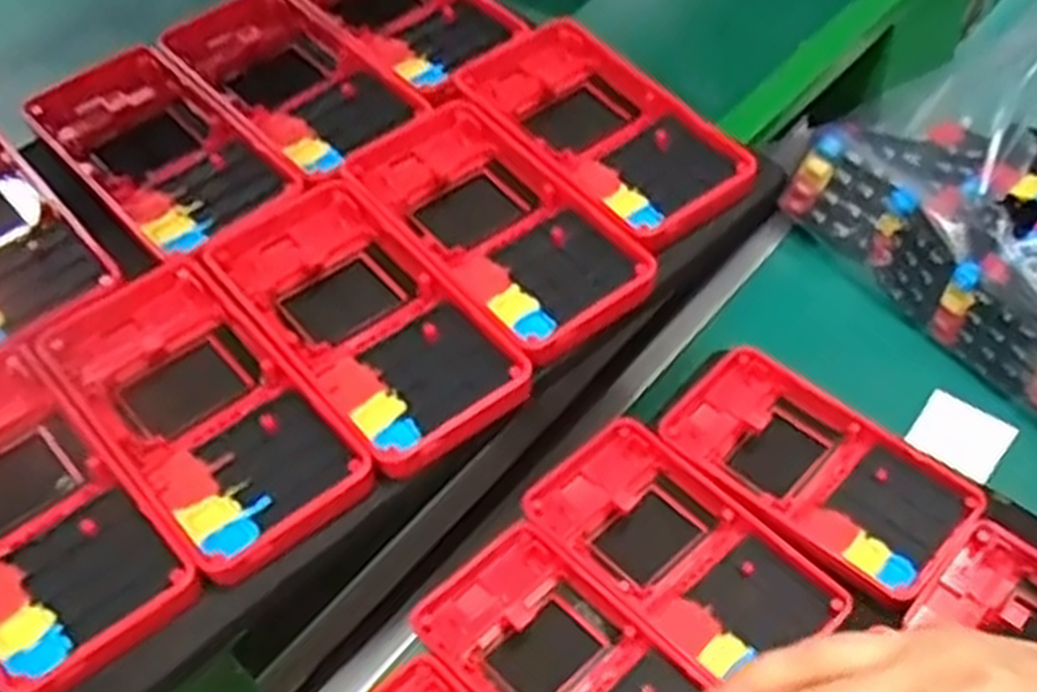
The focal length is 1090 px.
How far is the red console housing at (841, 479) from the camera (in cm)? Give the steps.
Endpoints: (683, 392), (949, 556)
True span ~ 12.4 cm
Apparent span = sqrt((949 - 683)**2 + (556 - 392)**2) = 312 px
Depth = focal length * true span / apparent span = 1090 * 12.4 / 312 = 43.3 cm
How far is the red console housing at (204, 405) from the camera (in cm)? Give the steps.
Endpoints: (113, 291), (302, 541)
True span ~ 10.4 cm
Apparent span = sqrt((302 - 113)**2 + (541 - 291)**2) = 313 px
Depth = focal length * true span / apparent span = 1090 * 10.4 / 313 = 36.2 cm
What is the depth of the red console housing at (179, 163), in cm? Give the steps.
Endpoints: (25, 105), (301, 187)
True span ~ 11.4 cm
Apparent span = sqrt((301 - 25)**2 + (187 - 105)**2) = 288 px
Depth = focal length * true span / apparent span = 1090 * 11.4 / 288 = 43.1 cm
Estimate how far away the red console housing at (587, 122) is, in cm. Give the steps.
Endpoints: (508, 41), (717, 216)
True span ~ 10.9 cm
Apparent span = sqrt((717 - 508)**2 + (216 - 41)**2) = 273 px
Depth = focal length * true span / apparent span = 1090 * 10.9 / 273 = 43.5 cm
